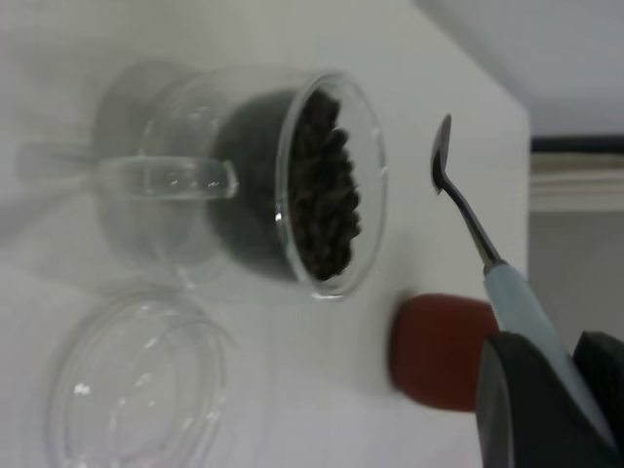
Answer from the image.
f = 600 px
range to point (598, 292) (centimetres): 143.1
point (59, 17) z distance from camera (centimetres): 21.0
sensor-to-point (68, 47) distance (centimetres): 21.3
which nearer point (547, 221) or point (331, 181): point (331, 181)
